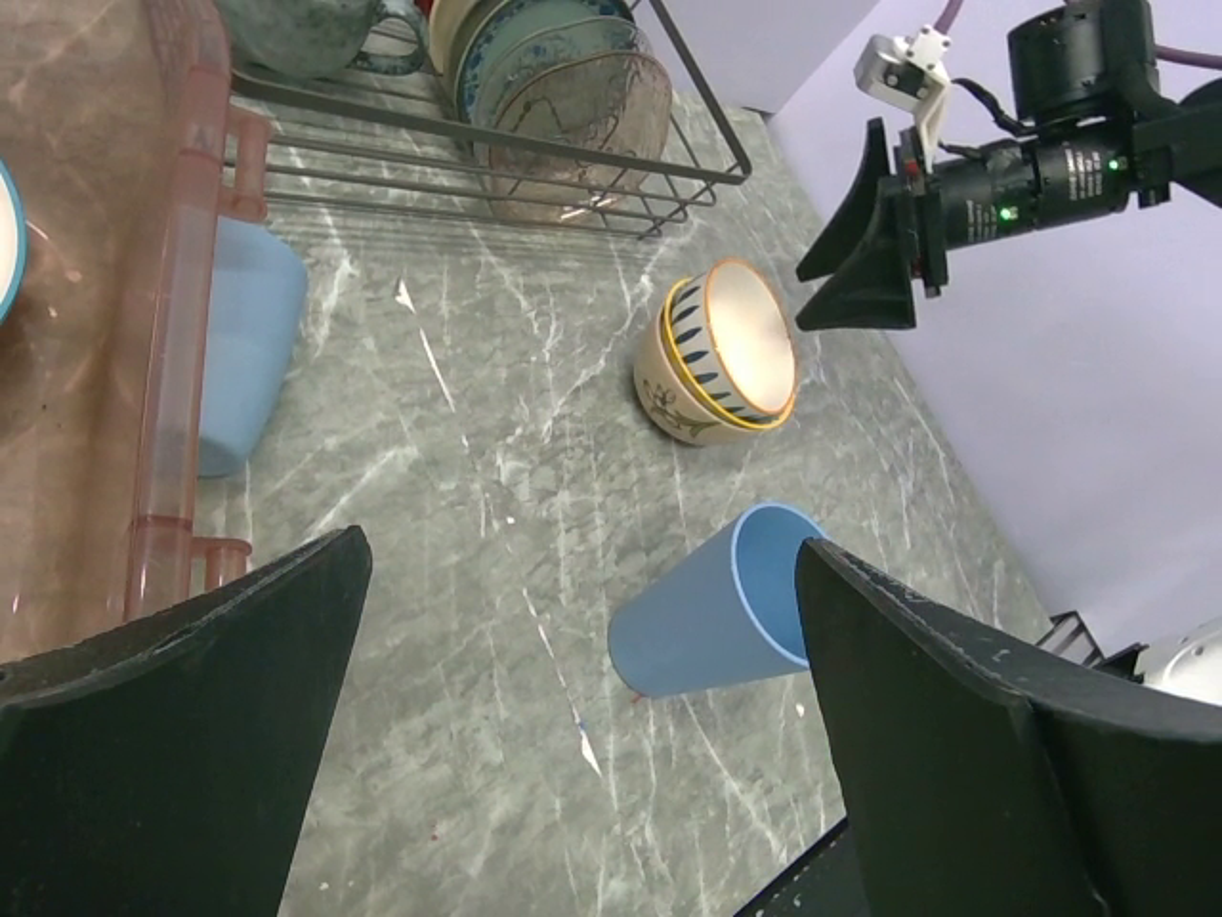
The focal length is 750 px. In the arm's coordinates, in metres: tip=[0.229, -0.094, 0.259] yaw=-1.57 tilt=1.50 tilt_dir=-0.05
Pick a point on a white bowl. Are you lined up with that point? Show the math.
White bowl: at (728, 319)
Spot straight below the gripper: (282, 772)
Offset right in the image ≈ 0.194 m
Offset up in the image ≈ 0.296 m
Image right, in the arm's axes = (cos(yaw), sin(yaw)) = (cos(-1.57), sin(-1.57)) = (0.001, -1.000)
Image up, in the arm's axes = (-sin(yaw), cos(yaw)) = (1.000, 0.001)
Move = offset right × image right + offset up × image up = 0.194 × (0.001, -1.000) + 0.296 × (1.000, 0.001) = (0.296, -0.194) m
New position = tip + move = (0.229, -0.094) + (0.296, -0.194) = (0.525, -0.288) m
Distance to move = √(0.296² + (-0.194)²) = 0.354 m
Lined up (within 0.02 m)? 0.354 ≥ 0.02, so no
